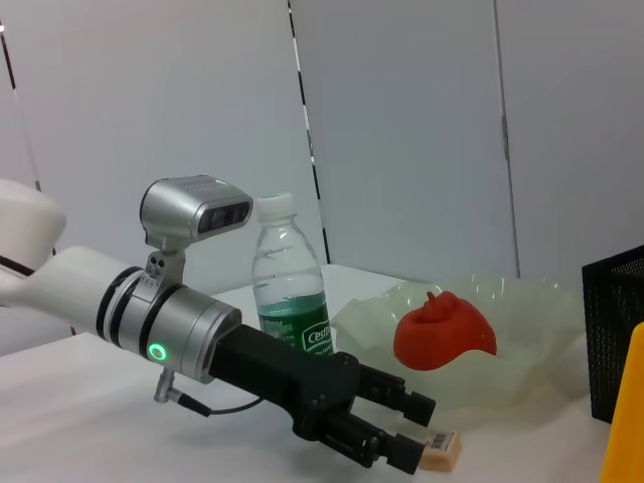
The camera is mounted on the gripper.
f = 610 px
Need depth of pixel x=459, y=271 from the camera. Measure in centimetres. I'd estimate 75.8 centimetres.
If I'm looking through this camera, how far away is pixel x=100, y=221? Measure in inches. Roughly 33.9 inches from the viewpoint.
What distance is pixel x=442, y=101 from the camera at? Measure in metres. The camera is 0.708 metres from pixel x=442, y=101.
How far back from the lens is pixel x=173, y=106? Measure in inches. Close to 34.7 inches.
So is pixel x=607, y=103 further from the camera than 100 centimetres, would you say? No
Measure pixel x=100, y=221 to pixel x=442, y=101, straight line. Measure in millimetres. Around 496 millimetres, point to point.
